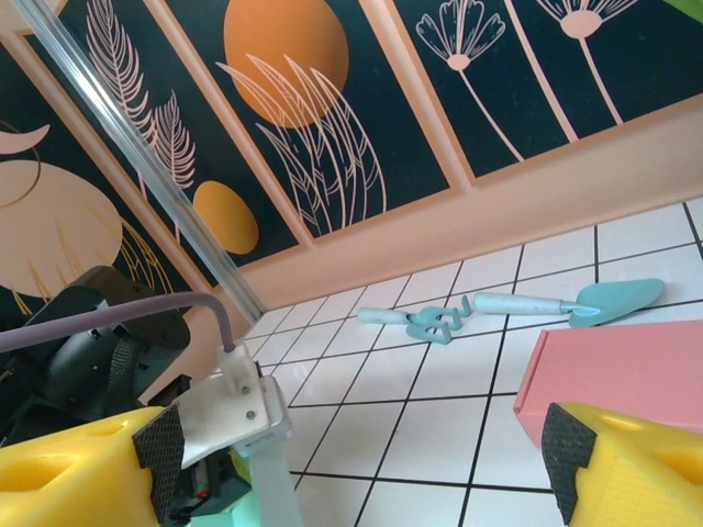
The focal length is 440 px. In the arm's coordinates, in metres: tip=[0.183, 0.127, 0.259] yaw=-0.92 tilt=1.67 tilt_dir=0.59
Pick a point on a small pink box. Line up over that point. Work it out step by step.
Small pink box: at (640, 370)
Going straight down, the gripper lands: below the picture
Offset right in the picture ≈ 0.123 m
Offset up in the picture ≈ 0.197 m
Picture right, in the arm's axes = (cos(yaw), sin(yaw)) = (cos(-0.92), sin(-0.92)) = (0.606, -0.796)
Picture up, in the arm's axes = (-sin(yaw), cos(yaw)) = (0.796, 0.606)
Move = offset right × picture right + offset up × picture up = 0.123 × (0.606, -0.796) + 0.197 × (0.796, 0.606) = (0.231, 0.021) m
Goal = tip + move = (0.183, 0.127) + (0.231, 0.021) = (0.414, 0.148) m
Distance to move = √(0.231² + 0.021²) = 0.232 m
Lined up already (within 0.02 m)? 0.232 ≥ 0.02, so no
